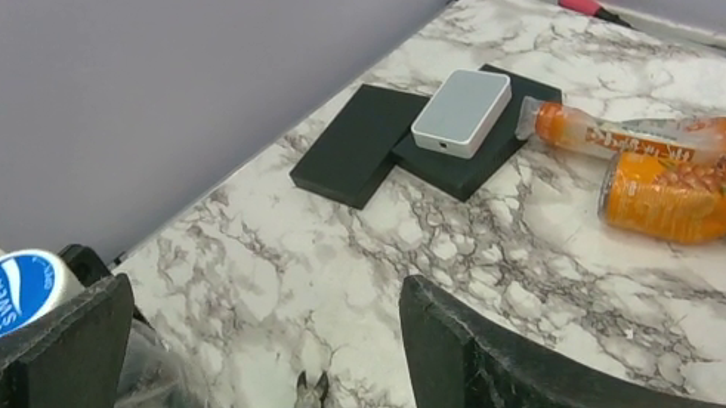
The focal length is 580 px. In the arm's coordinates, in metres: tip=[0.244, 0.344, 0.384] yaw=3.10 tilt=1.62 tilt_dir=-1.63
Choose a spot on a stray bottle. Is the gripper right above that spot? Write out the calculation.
Stray bottle: at (674, 201)
Going straight down, the gripper lands: below the picture
Error right in the picture ≈ 0.218 m
Error up in the picture ≈ 0.230 m
Picture right, in the arm's axes = (cos(yaw), sin(yaw)) = (cos(3.10), sin(3.10)) = (-0.999, 0.042)
Picture up, in the arm's axes = (-sin(yaw), cos(yaw)) = (-0.042, -0.999)
Move = error right × picture right + error up × picture up = 0.218 × (-0.999, 0.042) + 0.230 × (-0.042, -0.999) = (-0.227, -0.221) m
New position = tip + move = (0.244, 0.344) + (-0.227, -0.221) = (0.017, 0.123) m
Distance to move = √((-0.227)² + (-0.221)²) = 0.317 m
Lined up (within 0.02 m)? 0.317 ≥ 0.02, so no
